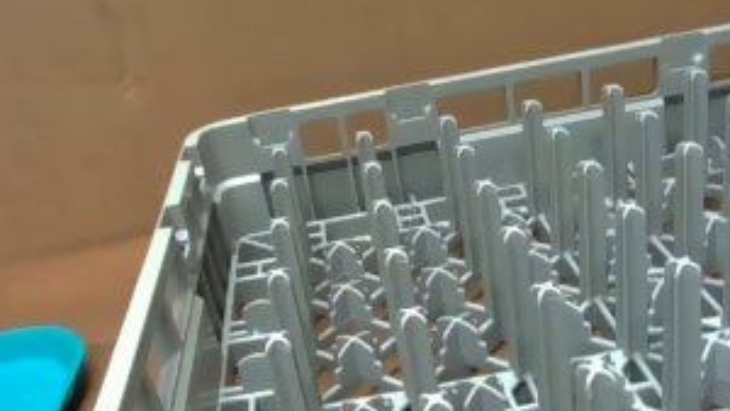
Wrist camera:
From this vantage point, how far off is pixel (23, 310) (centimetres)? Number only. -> 56
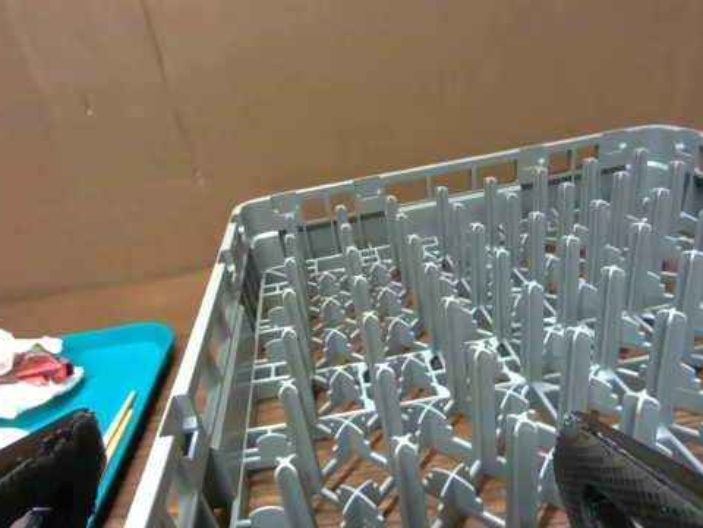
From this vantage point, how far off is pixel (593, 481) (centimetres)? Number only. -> 8
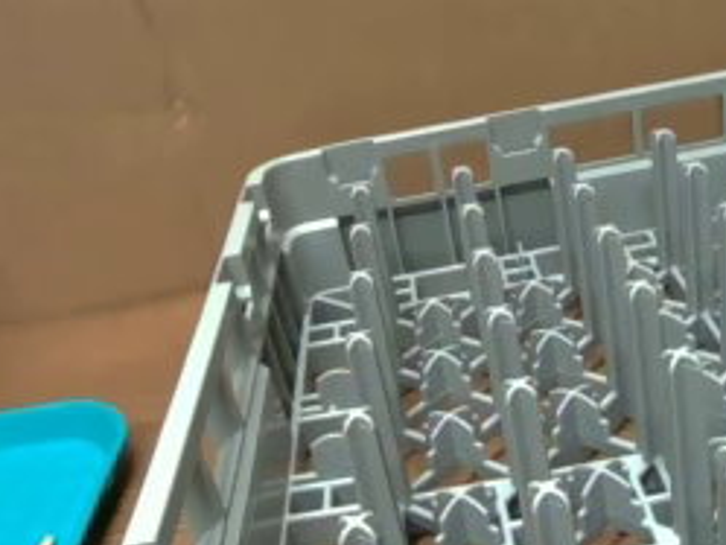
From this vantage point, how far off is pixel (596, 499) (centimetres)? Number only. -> 34
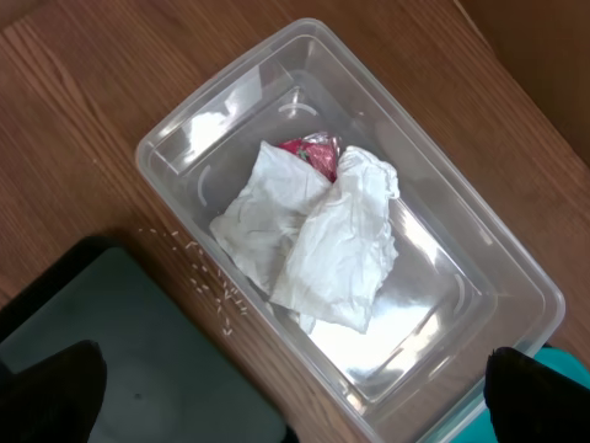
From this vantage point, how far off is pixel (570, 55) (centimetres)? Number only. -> 38
